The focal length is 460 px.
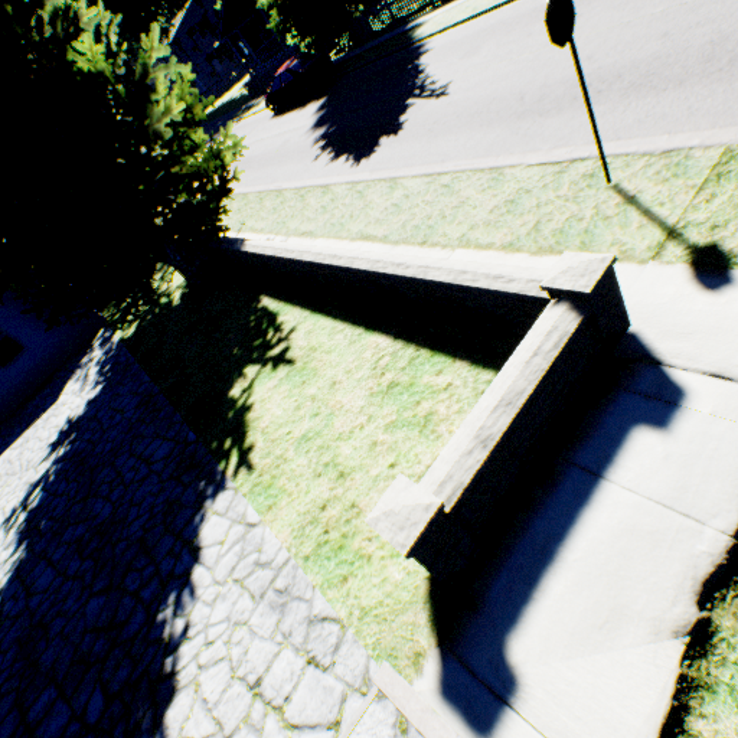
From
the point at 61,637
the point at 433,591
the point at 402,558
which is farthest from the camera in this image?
the point at 61,637

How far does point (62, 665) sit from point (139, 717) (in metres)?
1.81

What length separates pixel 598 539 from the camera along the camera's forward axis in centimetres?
349

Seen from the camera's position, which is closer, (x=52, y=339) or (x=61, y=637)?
(x=61, y=637)

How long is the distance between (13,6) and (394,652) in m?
11.5

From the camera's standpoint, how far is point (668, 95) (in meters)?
6.57

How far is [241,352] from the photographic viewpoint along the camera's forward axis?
8.49 metres

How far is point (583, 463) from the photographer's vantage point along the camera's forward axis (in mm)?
3884

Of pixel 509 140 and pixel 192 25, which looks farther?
pixel 192 25

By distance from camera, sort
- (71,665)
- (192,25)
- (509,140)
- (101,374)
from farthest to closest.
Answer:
(192,25) > (101,374) > (509,140) > (71,665)

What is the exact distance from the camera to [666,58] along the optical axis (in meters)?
7.19

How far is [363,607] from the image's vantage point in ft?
13.8

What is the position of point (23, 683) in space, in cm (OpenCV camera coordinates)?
(-435, 393, 591)

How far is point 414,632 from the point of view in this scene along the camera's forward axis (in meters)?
3.78

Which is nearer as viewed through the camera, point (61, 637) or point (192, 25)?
point (61, 637)

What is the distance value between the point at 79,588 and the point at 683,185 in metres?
9.25

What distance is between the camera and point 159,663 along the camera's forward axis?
5.00 meters

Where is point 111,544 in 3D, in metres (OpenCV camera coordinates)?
(-3.79, 2.54, 6.81)

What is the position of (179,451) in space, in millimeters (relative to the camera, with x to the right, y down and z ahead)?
(-3074, 1310, 7431)

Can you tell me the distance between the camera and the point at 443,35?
15788mm

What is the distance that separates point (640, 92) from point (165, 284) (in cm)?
1291

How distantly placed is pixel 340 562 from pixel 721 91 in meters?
7.52

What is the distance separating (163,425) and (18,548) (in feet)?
11.1
